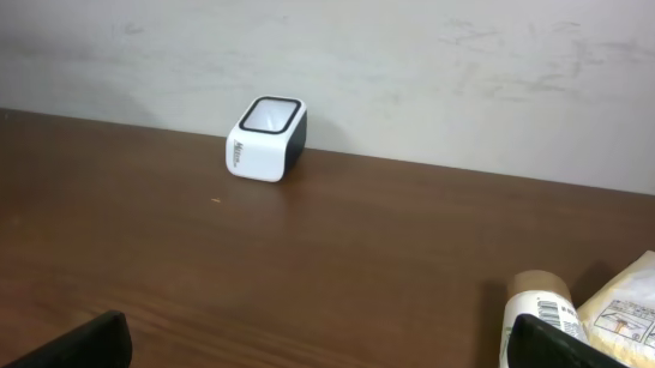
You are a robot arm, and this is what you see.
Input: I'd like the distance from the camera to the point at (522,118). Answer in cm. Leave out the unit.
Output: 55.6
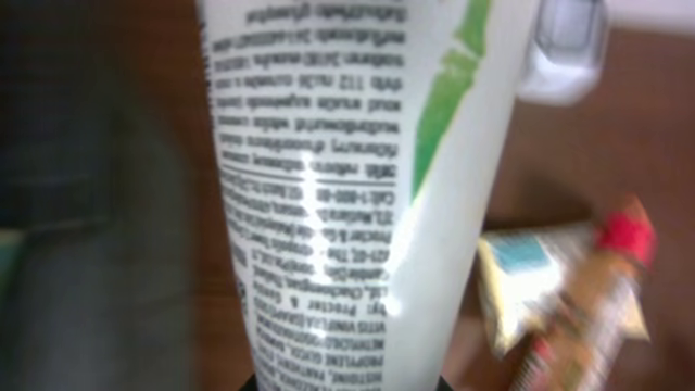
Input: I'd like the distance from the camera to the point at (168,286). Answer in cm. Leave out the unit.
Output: 40.3
